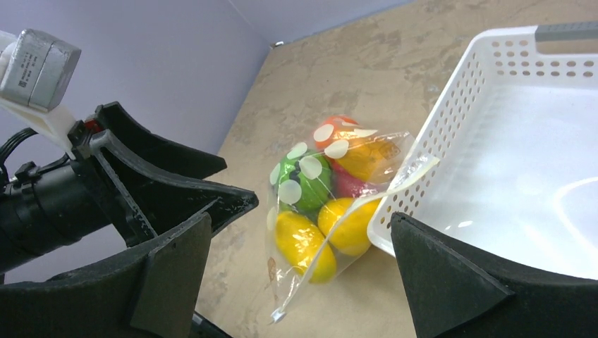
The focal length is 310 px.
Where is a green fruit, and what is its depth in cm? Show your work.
Pixel: (300, 175)
Edge pixels: (291, 150), (313, 209)
Size in the image = sqrt((313 - 291)^2 + (209 - 150)^2) = 63 px
Physical size ≈ 8.0 cm
Depth = focal length * physical size / size in the image = 310 * 8.0 / 63 = 39.4 cm
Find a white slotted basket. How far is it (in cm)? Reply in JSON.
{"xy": [507, 133], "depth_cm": 37.9}
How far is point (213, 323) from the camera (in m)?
0.53
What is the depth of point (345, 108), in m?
0.59
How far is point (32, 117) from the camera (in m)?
0.18
